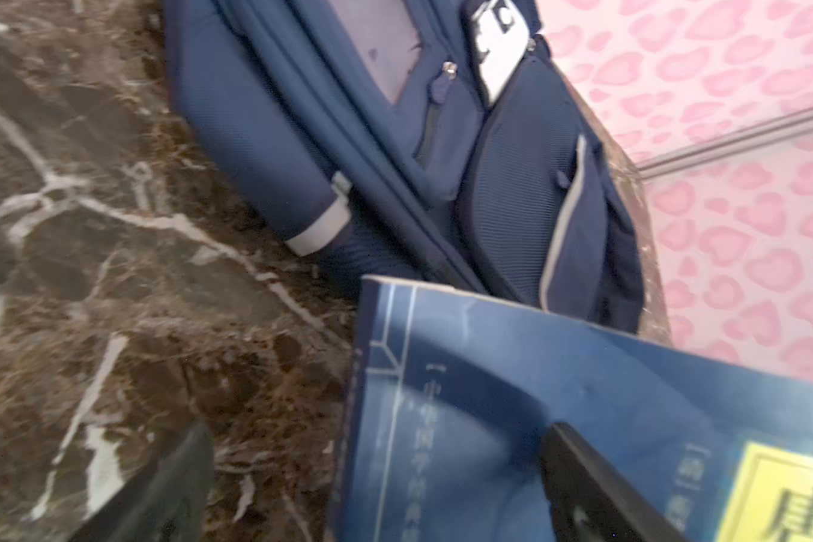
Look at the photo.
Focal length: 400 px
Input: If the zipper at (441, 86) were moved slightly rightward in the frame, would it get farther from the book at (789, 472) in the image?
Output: no
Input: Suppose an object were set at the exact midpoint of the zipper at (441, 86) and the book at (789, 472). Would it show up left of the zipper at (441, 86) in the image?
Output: no
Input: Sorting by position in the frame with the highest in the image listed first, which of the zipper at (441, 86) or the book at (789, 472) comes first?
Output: the zipper
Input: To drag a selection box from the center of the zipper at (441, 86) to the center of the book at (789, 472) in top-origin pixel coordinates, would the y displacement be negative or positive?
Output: positive
